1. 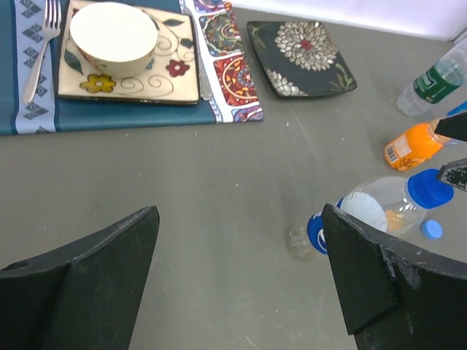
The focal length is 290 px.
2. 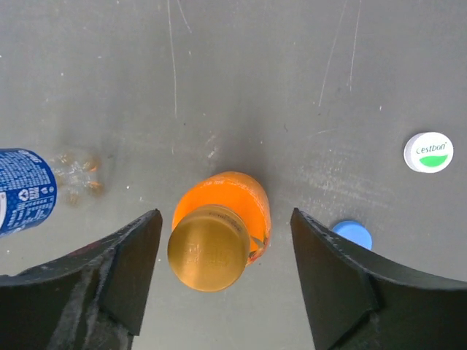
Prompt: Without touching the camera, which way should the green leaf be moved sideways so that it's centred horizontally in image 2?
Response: Left

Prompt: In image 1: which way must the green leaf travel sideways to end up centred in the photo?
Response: Right

